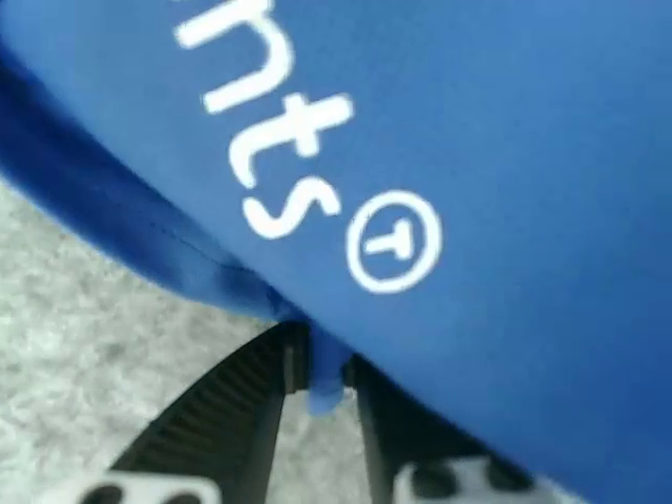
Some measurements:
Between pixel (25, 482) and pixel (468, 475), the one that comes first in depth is pixel (468, 475).
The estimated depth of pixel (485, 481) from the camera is 7.2 centimeters.
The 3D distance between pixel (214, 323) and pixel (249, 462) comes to 5.9 centimeters.
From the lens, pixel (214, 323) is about 13.8 centimeters away.
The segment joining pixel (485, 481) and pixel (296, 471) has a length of 8.6 centimeters.
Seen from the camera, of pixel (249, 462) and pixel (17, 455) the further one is pixel (17, 455).
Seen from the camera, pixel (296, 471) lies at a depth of 14.4 centimeters.
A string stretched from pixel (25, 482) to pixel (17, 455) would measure 1.1 centimeters.
